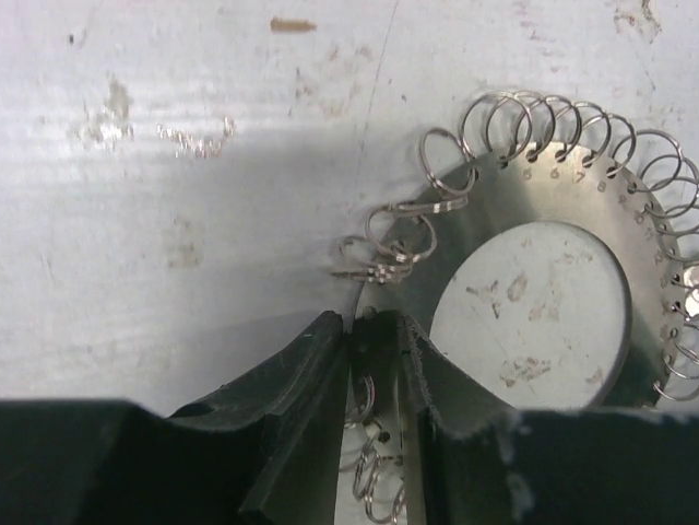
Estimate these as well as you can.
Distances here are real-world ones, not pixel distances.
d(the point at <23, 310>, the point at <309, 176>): 8.5 cm
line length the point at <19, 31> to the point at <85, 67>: 1.5 cm
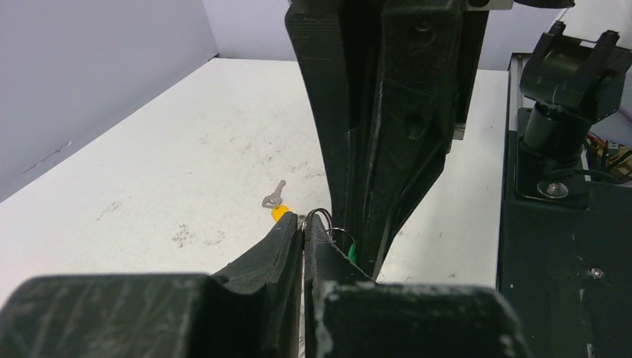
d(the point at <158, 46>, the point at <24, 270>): 55.7 cm
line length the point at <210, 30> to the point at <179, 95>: 28.6 cm
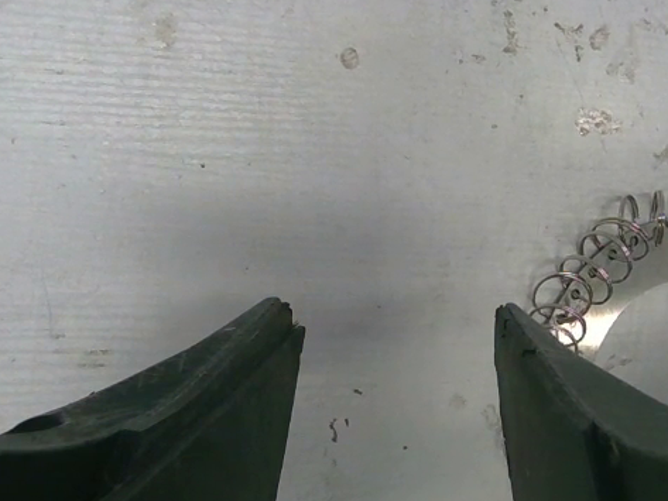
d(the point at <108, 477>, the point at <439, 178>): 17.2 cm
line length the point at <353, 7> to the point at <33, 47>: 9.8 cm
